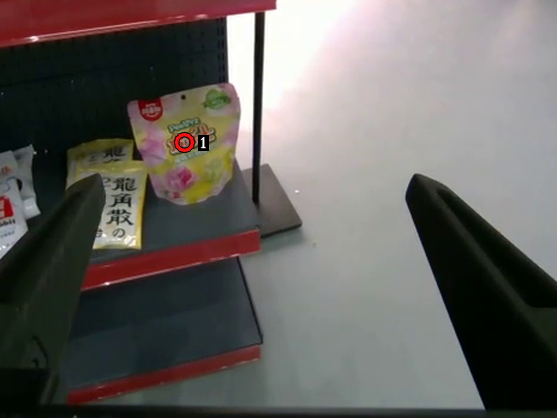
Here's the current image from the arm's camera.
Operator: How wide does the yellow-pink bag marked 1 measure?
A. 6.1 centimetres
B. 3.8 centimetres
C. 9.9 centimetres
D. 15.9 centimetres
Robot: D.
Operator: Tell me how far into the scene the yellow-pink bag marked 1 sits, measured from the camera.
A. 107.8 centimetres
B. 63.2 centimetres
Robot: B.
